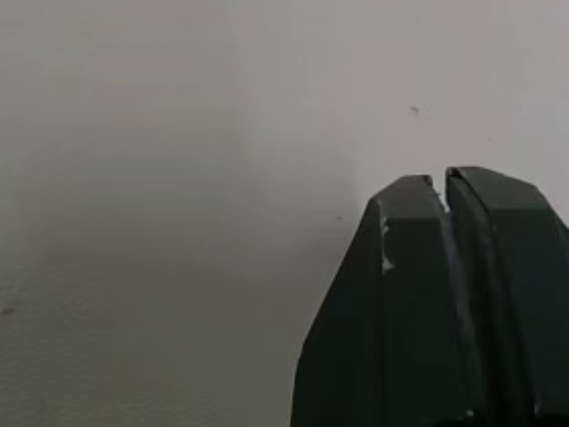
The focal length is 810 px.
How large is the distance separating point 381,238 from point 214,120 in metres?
0.069

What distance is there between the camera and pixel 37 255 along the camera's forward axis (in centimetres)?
11.7

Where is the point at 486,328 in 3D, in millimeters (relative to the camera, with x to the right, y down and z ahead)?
(18, 10, 71)

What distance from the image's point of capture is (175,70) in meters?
0.141

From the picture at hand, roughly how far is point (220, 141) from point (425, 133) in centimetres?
5.1

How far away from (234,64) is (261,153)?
0.018 metres

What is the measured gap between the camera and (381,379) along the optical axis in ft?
0.218

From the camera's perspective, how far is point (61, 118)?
12.6 centimetres

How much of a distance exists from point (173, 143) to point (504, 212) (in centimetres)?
7.0

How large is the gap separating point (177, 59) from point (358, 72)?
42 mm

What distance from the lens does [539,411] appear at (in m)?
0.062

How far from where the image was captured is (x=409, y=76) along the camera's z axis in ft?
0.569

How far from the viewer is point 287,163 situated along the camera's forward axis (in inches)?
5.81

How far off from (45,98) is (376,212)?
0.065 meters

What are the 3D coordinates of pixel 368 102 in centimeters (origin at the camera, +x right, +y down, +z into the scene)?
(1.8, -2.3, 16.4)

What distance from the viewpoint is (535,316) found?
2.69 inches

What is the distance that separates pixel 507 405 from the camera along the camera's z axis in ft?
0.215

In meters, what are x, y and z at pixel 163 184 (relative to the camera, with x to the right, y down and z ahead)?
(-0.019, -0.005, 0.132)
